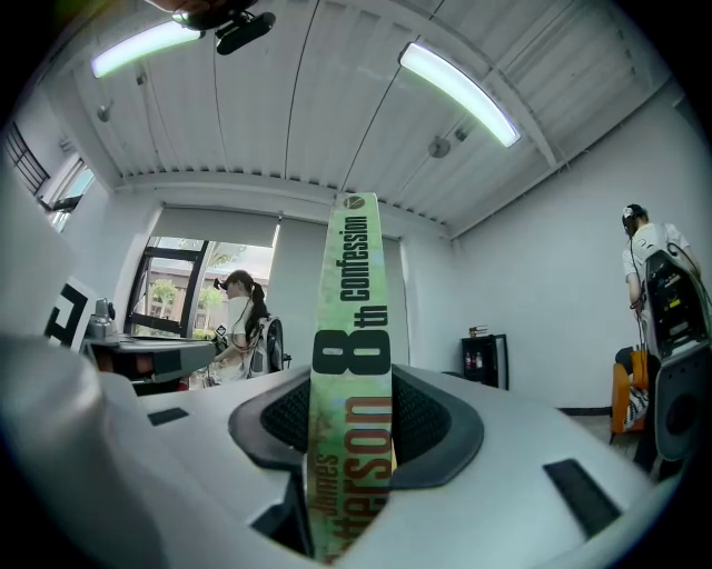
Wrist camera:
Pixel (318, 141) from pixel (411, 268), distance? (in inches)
75.7 in

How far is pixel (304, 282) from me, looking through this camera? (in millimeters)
1850 mm

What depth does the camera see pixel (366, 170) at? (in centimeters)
177.4 cm

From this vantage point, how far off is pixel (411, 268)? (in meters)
2.280 m

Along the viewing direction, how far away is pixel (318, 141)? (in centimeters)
140.4 cm

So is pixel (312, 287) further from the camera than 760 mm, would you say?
Yes

